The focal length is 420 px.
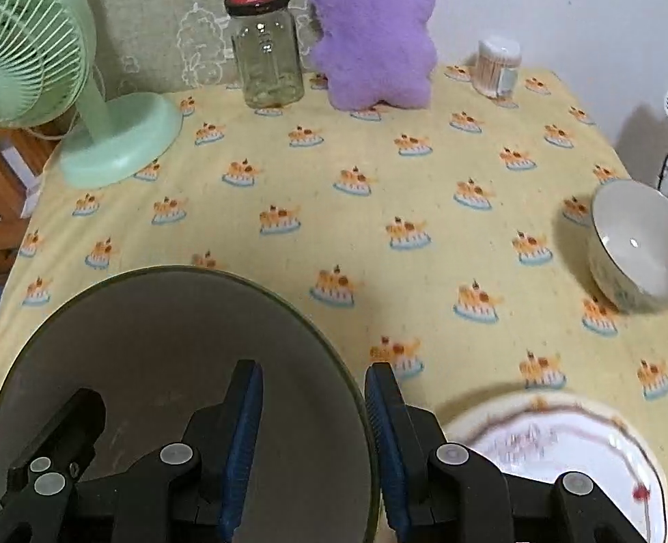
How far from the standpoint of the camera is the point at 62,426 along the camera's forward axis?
0.107 meters

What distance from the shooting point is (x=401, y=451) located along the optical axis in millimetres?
81

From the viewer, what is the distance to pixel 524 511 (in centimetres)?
6.6

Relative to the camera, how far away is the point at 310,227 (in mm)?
373

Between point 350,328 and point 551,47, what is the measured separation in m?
0.522

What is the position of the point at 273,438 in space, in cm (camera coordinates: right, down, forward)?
(-1.9, 5.5, 13.0)

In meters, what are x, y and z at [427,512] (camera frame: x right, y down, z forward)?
(0.018, 0.045, 0.069)

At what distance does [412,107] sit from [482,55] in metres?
0.118

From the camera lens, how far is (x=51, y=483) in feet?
0.201

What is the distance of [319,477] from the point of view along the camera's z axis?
0.112 metres

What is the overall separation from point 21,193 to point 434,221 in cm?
70.3

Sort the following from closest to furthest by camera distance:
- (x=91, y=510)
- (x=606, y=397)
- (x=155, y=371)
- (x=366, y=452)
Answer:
(x=91, y=510), (x=366, y=452), (x=155, y=371), (x=606, y=397)

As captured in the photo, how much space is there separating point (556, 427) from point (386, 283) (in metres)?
0.174

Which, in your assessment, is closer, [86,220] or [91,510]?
[91,510]

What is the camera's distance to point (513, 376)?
11.38 inches

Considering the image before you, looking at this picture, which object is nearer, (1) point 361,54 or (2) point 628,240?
(2) point 628,240

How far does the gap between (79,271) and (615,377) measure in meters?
0.491

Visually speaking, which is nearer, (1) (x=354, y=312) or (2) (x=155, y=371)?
(2) (x=155, y=371)

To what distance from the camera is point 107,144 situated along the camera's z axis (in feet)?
1.417

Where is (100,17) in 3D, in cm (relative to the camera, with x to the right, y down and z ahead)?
(-29.6, -33.0, 40.9)

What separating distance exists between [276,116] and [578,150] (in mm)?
358

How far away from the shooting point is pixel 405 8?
14.81 inches

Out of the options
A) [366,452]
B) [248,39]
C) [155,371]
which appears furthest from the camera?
[248,39]
